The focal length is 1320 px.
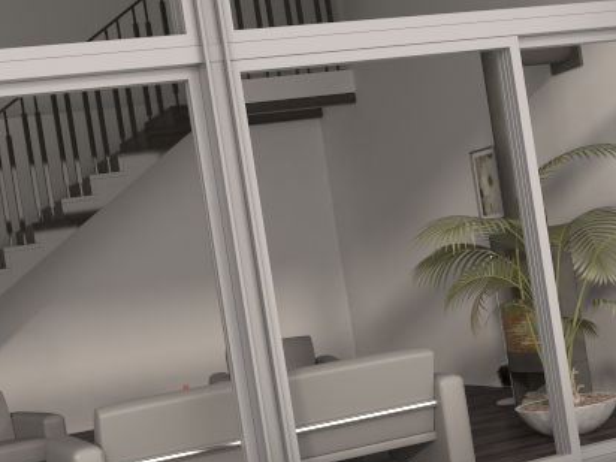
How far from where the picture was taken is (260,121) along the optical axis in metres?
13.3

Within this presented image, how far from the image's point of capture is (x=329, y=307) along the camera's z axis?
1348 cm

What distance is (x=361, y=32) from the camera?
21.0 ft

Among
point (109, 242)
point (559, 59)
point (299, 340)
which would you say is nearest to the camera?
point (559, 59)

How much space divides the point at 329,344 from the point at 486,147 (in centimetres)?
371

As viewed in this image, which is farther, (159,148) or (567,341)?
(159,148)

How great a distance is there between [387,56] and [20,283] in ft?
22.4

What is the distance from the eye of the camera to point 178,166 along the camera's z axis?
13.0 metres

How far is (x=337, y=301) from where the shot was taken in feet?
44.3

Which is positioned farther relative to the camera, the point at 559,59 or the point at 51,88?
the point at 559,59

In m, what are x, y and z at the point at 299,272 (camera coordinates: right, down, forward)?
(-0.08, 0.42, 13.39)

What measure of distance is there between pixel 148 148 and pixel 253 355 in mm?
6129

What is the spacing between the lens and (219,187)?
6.15m

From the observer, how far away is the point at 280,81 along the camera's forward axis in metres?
12.4

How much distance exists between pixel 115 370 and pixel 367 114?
340 centimetres

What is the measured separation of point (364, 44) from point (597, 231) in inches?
110

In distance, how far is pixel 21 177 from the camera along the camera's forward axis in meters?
12.5

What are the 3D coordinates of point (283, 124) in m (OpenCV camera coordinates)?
(-0.25, -1.07, 13.46)

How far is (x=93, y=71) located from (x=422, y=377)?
7.79ft

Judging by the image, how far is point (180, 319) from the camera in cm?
1292

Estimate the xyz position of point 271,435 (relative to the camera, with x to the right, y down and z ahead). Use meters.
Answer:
(-0.17, 0.94, 6.09)

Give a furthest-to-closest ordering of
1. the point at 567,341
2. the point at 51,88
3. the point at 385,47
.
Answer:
1. the point at 567,341
2. the point at 385,47
3. the point at 51,88
